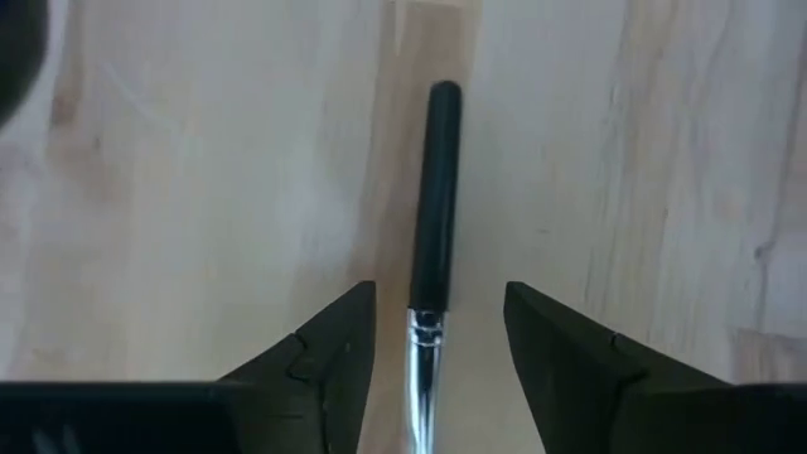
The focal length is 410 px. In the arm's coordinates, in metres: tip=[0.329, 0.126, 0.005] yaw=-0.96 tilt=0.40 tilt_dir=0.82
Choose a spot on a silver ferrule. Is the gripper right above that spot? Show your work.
Silver ferrule: pixel (424, 334)
Spot straight below the gripper: (444, 297)
Offset right in the image ~ -0.006 m
Offset up in the image ~ -0.012 m
Image right, in the arm's axes = (cos(yaw), sin(yaw)) = (cos(-0.96), sin(-0.96)) = (0.574, -0.819)
Image up, in the arm's axes = (-sin(yaw), cos(yaw)) = (0.819, 0.574)
Move = offset right * image right + offset up * image up = -0.006 * (0.574, -0.819) + (-0.012) * (0.819, 0.574) = (-0.013, -0.002) m
Target = tip + move = (0.329, 0.126) + (-0.013, -0.002) = (0.316, 0.124) m
Distance to move = sqrt((-0.013)**2 + (-0.002)**2) = 0.013 m
Lined up (within 0.02 m)? 0.013 < 0.02, so yes
